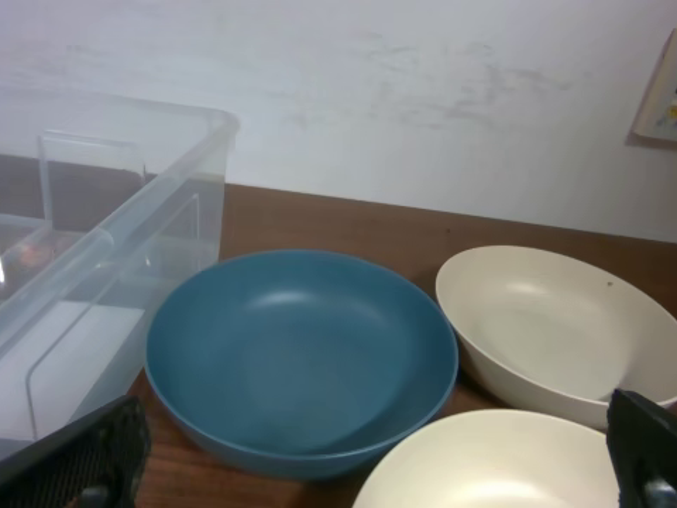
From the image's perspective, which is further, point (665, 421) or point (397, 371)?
point (397, 371)

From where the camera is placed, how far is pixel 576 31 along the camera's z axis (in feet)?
1.683

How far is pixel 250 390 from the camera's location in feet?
1.038

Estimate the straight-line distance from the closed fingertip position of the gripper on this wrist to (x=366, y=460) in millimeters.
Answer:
158

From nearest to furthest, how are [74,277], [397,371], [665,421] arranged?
[665,421]
[74,277]
[397,371]

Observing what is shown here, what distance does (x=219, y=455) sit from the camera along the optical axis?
0.242 meters

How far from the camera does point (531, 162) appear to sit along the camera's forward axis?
0.589 meters

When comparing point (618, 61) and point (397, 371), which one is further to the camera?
point (618, 61)

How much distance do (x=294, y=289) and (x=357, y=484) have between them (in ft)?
0.552

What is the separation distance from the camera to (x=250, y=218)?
54.6 centimetres

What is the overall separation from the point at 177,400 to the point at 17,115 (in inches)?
12.44

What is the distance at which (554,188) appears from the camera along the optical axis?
1.977 ft

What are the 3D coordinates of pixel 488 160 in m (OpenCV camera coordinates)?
(0.198, -0.124, 0.590)

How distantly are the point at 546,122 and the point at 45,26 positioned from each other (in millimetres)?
610

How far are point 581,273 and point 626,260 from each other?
196 millimetres

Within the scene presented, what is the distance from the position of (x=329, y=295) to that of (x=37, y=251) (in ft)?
0.886

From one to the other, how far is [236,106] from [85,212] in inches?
8.69

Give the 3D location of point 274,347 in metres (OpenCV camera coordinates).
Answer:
(-0.048, 0.071, 0.352)

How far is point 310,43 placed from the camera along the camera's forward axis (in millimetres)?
536

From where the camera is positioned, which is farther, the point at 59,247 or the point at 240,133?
the point at 240,133

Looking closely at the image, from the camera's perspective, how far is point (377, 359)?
35.1 centimetres

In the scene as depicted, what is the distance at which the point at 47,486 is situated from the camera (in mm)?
70

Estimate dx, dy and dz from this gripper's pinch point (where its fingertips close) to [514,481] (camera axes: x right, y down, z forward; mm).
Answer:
(94, 94, 157)

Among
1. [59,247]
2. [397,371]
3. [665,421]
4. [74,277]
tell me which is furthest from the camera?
[59,247]

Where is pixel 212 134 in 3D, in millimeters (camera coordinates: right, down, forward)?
(-93, -88, 343)

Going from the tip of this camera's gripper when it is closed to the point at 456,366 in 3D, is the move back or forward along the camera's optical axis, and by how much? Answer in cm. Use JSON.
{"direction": "forward", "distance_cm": 18.9}

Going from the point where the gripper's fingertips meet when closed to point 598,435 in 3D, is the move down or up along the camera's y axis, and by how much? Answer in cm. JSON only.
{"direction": "down", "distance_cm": 6.7}
